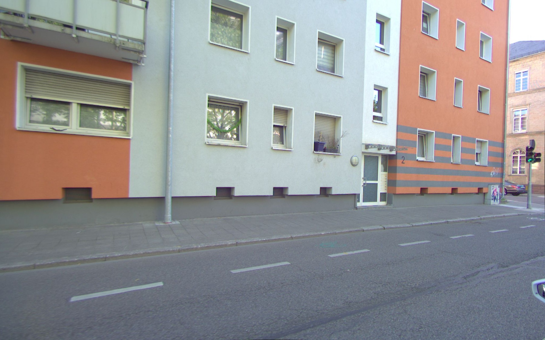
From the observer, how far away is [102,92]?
6.88 m

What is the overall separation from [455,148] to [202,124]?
13059 mm

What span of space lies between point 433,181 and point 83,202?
13.8m

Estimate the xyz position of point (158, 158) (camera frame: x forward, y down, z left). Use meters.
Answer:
(7.23, -0.33, 3.00)

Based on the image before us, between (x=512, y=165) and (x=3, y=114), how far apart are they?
39572 mm

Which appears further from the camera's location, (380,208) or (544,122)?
(544,122)

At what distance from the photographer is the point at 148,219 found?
286 inches

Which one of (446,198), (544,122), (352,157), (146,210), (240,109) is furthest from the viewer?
(544,122)

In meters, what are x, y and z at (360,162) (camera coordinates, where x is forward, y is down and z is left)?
(11.47, -0.38, -3.53)

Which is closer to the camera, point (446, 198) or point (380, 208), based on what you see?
point (380, 208)

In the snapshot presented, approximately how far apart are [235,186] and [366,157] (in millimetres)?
6149

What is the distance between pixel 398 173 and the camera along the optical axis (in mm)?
12004

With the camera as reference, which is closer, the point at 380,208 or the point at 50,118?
the point at 50,118

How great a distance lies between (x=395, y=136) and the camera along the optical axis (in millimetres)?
11877

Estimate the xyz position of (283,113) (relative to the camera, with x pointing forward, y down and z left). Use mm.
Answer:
(9434, -1915, -310)

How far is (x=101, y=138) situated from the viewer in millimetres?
6608

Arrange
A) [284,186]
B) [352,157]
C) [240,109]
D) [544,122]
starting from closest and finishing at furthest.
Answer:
[240,109] → [284,186] → [352,157] → [544,122]

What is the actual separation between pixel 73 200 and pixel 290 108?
6487 millimetres

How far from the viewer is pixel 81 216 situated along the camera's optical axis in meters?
6.61

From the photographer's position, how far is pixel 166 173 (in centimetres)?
714

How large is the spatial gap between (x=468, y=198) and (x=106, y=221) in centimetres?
1688

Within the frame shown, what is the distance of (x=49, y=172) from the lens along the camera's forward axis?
242 inches

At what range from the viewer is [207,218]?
7798 millimetres
